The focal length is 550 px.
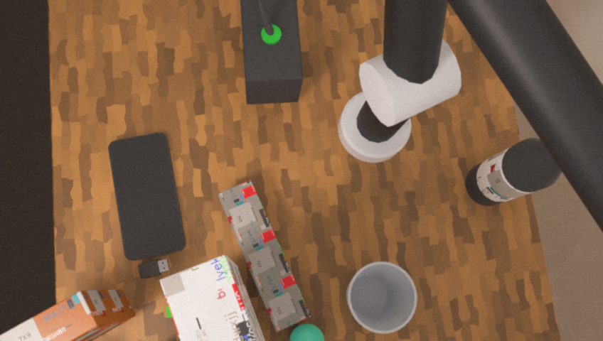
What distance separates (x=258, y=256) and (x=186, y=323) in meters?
0.259

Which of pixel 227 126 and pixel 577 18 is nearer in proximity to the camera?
pixel 227 126

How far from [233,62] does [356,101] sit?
182 mm

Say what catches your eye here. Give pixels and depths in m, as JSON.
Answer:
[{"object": "cup", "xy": [382, 297], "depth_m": 0.711}, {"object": "plug", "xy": [153, 268], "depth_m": 0.688}, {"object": "box", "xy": [264, 256], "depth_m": 0.675}, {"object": "bottle", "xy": [512, 173], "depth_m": 0.622}]

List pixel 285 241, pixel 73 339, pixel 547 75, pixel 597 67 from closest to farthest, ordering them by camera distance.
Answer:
pixel 547 75
pixel 73 339
pixel 285 241
pixel 597 67

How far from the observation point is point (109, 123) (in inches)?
28.86

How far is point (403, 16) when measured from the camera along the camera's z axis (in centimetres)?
47.2

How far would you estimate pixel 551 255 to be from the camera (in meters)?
1.119

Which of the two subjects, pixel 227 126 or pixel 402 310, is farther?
pixel 227 126

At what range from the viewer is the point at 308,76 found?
77.0cm

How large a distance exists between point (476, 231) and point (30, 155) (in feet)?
2.782

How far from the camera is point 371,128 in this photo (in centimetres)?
67.7

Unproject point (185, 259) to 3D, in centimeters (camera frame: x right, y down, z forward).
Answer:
(-15.0, 11.5, 70.5)

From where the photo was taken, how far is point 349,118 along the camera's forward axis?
28.54 inches

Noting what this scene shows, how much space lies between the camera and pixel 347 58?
780 millimetres

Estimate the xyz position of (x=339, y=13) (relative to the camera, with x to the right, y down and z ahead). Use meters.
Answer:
(0.055, -0.229, 0.793)

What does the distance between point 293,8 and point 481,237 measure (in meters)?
0.394

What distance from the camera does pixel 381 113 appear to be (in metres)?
0.579
